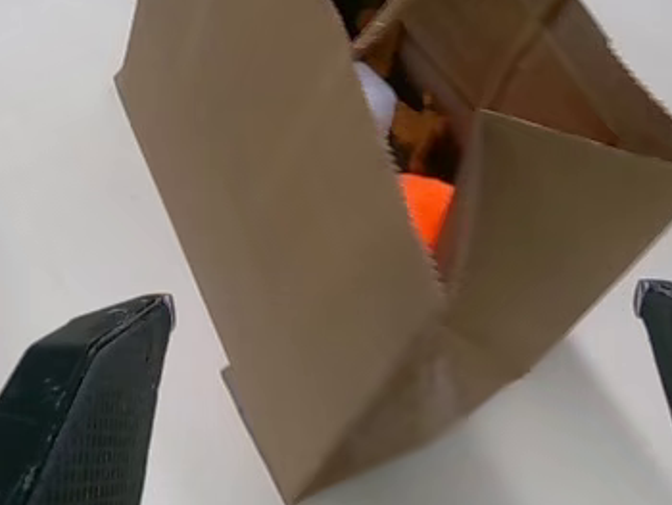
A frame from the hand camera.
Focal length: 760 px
Prompt: How far would I have to move to get from point column 89, row 477 to point column 18, row 137 in a straight line? In centimetres, please. Round it. Leave out the unit.
Response: 27

Prompt: In three-dimensional space, how far apart are point column 287, row 18 and point column 534, row 18? In centimetres, please. Round it. Leave out the unit.
Response: 6

Prompt: Has point column 294, row 344 got more than 10 centimeters of space between it and the camera?
Response: Yes.

Prompt: Camera-wise, point column 139, row 358 or point column 287, row 18, which is closer?
Response: point column 139, row 358

Prompt: For this image, determine the depth of point column 89, row 477. In centimetres, please. Round it. Leave out the unit.
Response: 7

Prompt: How far does the camera sit from point column 534, row 18? In centimetres, please. Round it. Leave out the unit.
Response: 19

Prompt: Determine whether point column 521, row 75 is positioned at a distance of less than 13 centimeters from the camera.
Response: No.

Prompt: Find the depth of point column 18, row 137. In centimetres, please. Round it. Leave out the unit.
Response: 31

